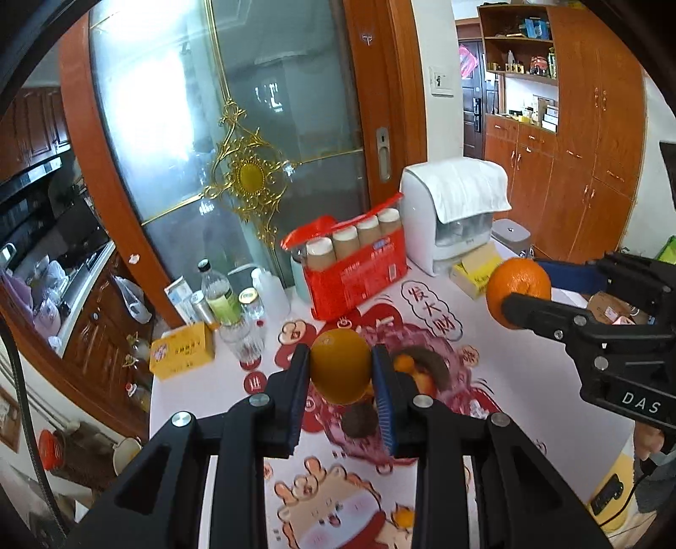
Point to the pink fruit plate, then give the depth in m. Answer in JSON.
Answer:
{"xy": [359, 444], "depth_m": 0.359}

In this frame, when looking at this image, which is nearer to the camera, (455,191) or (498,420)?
(498,420)

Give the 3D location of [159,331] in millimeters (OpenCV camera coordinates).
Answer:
(-1226, 311, 1480)

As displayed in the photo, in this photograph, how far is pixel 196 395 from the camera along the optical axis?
50.1 cm

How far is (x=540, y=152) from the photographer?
1294mm

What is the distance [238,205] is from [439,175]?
19.05 inches

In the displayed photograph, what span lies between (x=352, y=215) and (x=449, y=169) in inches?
12.03

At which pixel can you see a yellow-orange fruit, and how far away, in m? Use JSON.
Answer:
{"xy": [340, 365], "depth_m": 0.112}

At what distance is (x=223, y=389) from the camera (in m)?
0.512

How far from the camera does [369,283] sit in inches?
24.74

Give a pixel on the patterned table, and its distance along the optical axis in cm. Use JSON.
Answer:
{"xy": [427, 296], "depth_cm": 64.2}

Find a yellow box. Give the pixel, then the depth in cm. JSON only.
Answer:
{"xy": [182, 353], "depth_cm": 54.1}

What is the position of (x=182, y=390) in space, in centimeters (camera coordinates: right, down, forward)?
(-37.5, 25.2, 51.5)

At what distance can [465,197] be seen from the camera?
0.530 m

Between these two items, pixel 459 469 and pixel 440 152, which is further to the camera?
pixel 440 152

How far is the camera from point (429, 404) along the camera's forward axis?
0.246ft

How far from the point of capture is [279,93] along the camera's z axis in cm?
46.0

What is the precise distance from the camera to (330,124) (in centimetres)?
54.8

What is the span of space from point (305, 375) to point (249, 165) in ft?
1.866

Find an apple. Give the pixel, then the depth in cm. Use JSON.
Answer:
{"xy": [425, 382], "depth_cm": 40.6}

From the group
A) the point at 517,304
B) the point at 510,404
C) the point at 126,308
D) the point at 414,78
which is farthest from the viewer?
the point at 126,308

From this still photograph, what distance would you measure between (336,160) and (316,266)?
0.295 m

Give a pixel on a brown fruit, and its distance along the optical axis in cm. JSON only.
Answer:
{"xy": [359, 422], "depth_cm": 35.8}
